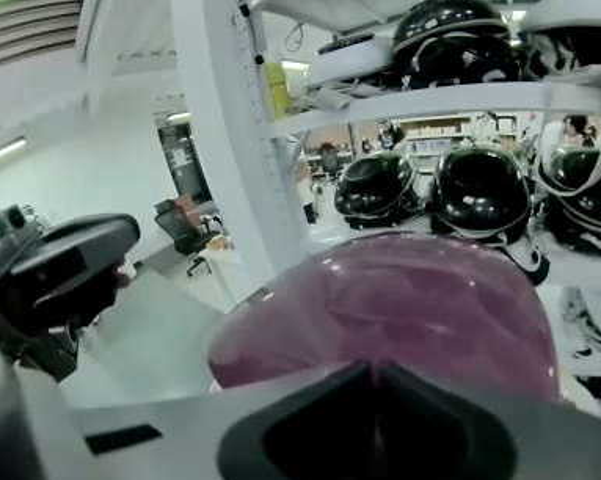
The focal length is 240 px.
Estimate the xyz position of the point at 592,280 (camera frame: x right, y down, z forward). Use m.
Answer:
(0.696, 0.104, 0.292)

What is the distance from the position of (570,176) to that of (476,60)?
0.451 meters

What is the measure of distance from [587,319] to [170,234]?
4.129 m

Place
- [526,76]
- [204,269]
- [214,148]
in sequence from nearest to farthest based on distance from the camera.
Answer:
1. [526,76]
2. [214,148]
3. [204,269]

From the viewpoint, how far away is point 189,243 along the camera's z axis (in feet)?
11.244

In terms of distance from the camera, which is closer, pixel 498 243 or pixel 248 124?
pixel 498 243

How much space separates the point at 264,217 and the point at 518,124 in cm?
512.7

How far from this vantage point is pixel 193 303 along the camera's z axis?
2287 mm

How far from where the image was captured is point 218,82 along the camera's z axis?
677mm

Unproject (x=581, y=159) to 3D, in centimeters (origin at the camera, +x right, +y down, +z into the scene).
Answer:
(73.8, -23.9, 33.3)

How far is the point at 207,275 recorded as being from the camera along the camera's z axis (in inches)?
128.50

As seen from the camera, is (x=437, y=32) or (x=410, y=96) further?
(x=410, y=96)

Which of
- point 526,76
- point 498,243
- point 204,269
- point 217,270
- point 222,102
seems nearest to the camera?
point 526,76

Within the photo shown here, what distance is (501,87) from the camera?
297 millimetres

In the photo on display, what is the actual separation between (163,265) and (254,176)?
3.625 meters

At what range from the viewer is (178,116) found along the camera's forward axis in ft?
15.083

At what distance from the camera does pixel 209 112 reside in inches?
29.31

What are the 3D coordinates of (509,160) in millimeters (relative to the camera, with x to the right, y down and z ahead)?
(592, -246, 497)

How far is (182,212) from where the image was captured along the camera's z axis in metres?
3.593

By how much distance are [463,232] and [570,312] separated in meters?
0.636

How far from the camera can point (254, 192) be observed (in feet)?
2.731

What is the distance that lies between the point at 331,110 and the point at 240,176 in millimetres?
367

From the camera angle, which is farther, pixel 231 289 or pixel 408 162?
pixel 231 289
